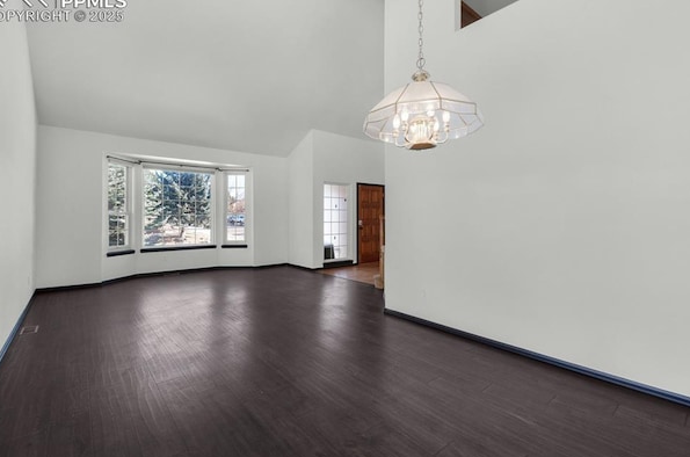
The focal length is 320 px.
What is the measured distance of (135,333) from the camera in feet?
11.1

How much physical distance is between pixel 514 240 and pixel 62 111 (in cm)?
639

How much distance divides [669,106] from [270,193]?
6.70m

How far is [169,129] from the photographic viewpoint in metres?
5.87

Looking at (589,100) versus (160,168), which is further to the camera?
(160,168)

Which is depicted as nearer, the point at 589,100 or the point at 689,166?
the point at 689,166

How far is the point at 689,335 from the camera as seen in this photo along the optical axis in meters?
2.02

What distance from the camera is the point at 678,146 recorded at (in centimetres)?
202

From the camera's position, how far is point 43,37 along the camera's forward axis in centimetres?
387

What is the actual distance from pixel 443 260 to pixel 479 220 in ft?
1.90

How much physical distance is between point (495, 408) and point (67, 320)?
4530 mm

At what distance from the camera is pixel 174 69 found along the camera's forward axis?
4679 millimetres

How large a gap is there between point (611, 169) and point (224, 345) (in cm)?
353

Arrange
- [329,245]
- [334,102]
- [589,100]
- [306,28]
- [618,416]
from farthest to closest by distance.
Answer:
[329,245] → [334,102] → [306,28] → [589,100] → [618,416]

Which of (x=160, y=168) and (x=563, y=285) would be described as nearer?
(x=563, y=285)

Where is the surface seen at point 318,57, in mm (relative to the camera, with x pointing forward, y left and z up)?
(5299, 439, 2846)

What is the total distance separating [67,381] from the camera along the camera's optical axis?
240 cm

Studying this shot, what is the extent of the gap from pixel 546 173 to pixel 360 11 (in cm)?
390

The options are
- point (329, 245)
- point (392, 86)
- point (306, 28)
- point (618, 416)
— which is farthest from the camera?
point (329, 245)

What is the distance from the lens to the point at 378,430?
1.81m

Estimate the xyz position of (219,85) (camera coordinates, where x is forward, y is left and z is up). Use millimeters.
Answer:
(5203, 2024, 2321)

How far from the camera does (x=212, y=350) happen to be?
291 centimetres

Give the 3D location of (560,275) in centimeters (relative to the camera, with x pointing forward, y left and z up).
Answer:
(256, -176, -38)
